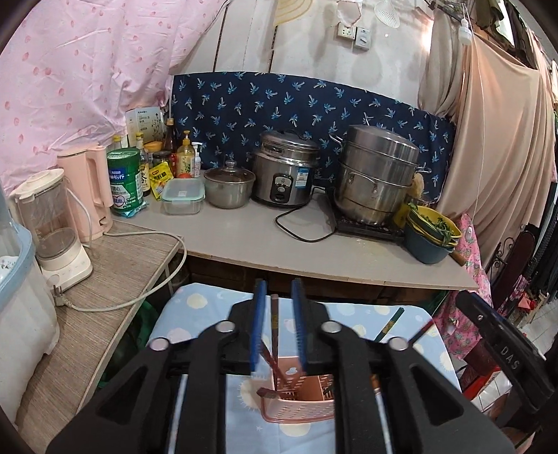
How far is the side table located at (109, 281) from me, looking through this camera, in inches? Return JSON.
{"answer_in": 13.8}
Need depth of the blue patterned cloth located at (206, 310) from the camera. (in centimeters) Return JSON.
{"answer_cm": 43.6}
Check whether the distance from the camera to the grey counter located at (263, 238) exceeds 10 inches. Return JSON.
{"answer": true}
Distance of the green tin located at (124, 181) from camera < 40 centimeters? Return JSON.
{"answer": false}
